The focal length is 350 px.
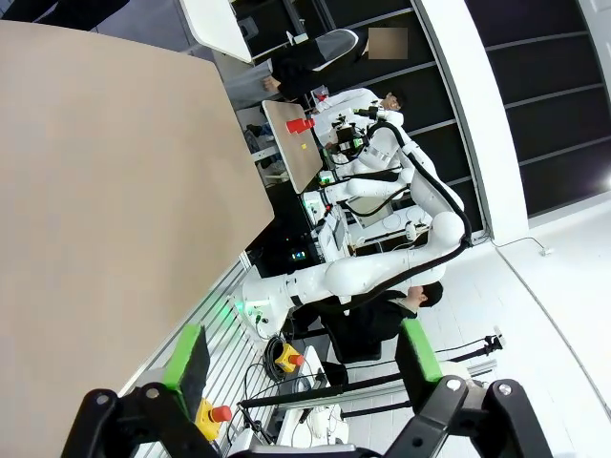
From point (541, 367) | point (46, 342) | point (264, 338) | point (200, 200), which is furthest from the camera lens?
point (541, 367)

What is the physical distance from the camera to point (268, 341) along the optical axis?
44.45 inches

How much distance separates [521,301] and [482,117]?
2078 mm

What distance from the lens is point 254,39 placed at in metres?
3.81

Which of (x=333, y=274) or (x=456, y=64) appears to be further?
(x=456, y=64)

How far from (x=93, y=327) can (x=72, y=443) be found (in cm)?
40.9

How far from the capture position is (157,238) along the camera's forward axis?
0.59m

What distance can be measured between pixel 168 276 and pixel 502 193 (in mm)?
4145

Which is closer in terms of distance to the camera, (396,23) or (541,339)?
(541,339)

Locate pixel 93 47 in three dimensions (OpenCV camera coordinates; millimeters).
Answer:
(-408, -361, 510)

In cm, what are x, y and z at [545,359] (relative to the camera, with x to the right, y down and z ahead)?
(196.7, 101.8, 222.2)

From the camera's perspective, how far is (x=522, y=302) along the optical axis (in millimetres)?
2883

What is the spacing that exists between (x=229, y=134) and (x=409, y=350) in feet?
3.31

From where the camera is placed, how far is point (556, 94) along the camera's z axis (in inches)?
126.92

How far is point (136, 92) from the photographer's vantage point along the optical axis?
62.4 centimetres

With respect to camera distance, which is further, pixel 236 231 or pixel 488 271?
pixel 488 271

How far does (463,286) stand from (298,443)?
9.995 ft

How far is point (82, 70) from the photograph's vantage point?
1.564 feet

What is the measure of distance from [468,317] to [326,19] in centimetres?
363.0

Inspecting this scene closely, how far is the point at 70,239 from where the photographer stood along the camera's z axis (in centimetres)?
40.4

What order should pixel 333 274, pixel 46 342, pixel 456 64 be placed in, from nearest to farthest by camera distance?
pixel 46 342
pixel 333 274
pixel 456 64

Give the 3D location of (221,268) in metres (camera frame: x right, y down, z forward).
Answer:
(-0.190, 0.077, 0.770)

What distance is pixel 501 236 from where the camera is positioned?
3.91m
